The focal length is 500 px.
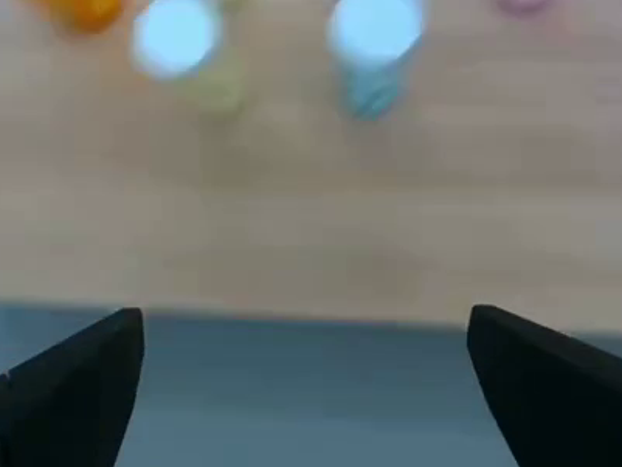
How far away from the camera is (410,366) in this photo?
26.4 centimetres

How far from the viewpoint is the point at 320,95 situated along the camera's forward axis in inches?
8.64

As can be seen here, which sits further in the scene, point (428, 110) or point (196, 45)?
point (428, 110)

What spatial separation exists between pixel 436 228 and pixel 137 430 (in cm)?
19.1

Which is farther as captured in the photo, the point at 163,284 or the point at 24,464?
the point at 163,284

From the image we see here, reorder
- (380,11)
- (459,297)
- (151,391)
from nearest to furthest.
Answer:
1. (380,11)
2. (459,297)
3. (151,391)

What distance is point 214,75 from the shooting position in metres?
0.203

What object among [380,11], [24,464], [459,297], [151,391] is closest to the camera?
[24,464]

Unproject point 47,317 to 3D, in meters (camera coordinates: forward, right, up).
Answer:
(0.274, -0.150, -0.047)

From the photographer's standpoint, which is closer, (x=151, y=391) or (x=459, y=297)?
(x=459, y=297)

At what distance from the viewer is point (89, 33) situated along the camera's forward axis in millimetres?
231

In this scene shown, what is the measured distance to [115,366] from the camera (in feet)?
0.283

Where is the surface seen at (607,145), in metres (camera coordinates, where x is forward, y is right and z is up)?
(0.209, 0.116, 0.035)

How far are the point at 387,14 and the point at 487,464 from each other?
21.9cm

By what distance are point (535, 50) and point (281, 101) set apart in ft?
0.344

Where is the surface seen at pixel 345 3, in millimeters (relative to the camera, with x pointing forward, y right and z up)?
(157, 10, 70)

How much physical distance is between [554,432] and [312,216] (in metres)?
0.143

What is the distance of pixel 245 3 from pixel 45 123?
4.24 inches

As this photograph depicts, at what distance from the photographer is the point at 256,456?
264 mm

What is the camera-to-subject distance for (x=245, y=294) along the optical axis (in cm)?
22.0

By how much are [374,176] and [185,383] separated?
5.95 inches

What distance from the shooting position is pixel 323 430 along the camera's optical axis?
0.263 m

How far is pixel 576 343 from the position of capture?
90 mm
